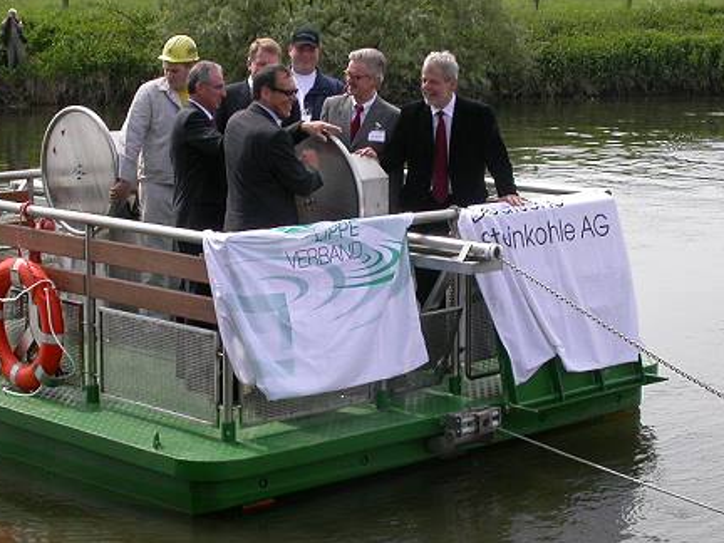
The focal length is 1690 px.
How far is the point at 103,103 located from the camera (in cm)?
4054

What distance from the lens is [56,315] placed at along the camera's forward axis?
9.77m

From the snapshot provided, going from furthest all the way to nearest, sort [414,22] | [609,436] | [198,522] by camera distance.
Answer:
[414,22] → [609,436] → [198,522]

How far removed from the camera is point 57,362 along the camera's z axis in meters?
9.88

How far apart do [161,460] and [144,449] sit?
0.13 m

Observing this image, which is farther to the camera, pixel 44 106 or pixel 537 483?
pixel 44 106

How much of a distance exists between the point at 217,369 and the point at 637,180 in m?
16.5

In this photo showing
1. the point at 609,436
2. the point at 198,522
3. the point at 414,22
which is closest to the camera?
the point at 198,522

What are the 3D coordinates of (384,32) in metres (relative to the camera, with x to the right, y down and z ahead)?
(0.53, -5.60, 39.79)

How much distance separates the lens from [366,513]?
9.23m

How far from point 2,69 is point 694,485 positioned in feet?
110

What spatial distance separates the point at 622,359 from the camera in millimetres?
10404

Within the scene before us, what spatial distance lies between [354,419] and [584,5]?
43.8 m

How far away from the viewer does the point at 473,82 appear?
40.9 meters

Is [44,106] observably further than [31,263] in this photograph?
Yes

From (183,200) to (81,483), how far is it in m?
1.76

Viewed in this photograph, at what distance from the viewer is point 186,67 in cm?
1058

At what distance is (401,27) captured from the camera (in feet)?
130

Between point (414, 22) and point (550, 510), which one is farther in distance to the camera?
point (414, 22)

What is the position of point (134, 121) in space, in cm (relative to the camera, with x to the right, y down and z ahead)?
(-142, -94, 1054)

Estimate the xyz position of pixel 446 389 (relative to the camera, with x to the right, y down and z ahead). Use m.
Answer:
(0.49, 0.69, 9.91)

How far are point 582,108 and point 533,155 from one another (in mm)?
11896

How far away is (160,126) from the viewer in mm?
10603
